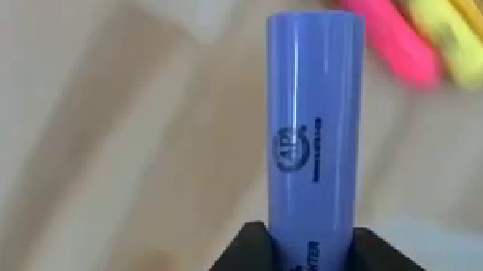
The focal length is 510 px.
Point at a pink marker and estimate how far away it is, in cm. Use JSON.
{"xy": [396, 41], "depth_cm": 21.0}
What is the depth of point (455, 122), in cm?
23.8
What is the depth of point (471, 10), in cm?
21.2
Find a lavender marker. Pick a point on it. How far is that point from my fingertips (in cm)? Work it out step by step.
Where the fingertips would meet: pixel (316, 249), depth ≈ 11.0 cm
Lavender marker: pixel (315, 37), depth ≈ 9.0 cm
Forward = object depth - fingertip depth = 9.0 - 11.0 = -2.0 cm
Right of the fingertips ≈ -0.2 cm
Down from the fingertips ≈ -4.1 cm
Straight-line distance = √(forward² + right² + down²) = √((-2.0)² + (-0.2)² + (-4.1)²) = 4.6 cm
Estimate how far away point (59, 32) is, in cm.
20.5
